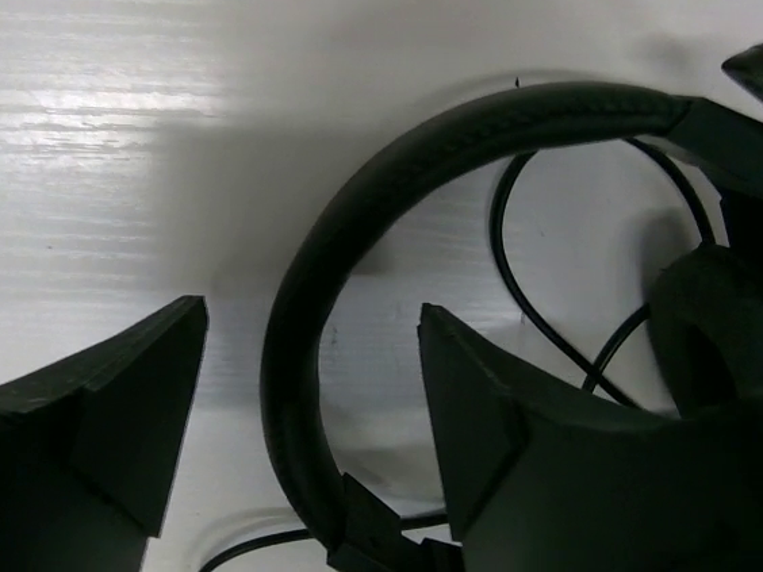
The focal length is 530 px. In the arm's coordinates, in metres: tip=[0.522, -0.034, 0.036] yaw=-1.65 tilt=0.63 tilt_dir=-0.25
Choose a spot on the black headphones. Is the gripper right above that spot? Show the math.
Black headphones: at (706, 298)
Going straight down, the gripper lands at: (308, 311)
Offset right in the image ≈ 0.110 m
Offset up in the image ≈ 0.005 m
Image right, in the arm's axes = (cos(yaw), sin(yaw)) = (cos(-1.65), sin(-1.65)) = (-0.079, -0.997)
Image up, in the arm's axes = (-sin(yaw), cos(yaw)) = (0.997, -0.079)
Move = offset right × image right + offset up × image up = 0.110 × (-0.079, -0.997) + 0.005 × (0.997, -0.079) = (-0.004, -0.110) m
Target = tip + move = (0.522, -0.034) + (-0.004, -0.110) = (0.518, -0.144) m
Distance to move = √((-0.004)² + (-0.110)²) = 0.110 m
Lined up (within 0.02 m)? 0.110 ≥ 0.02, so no
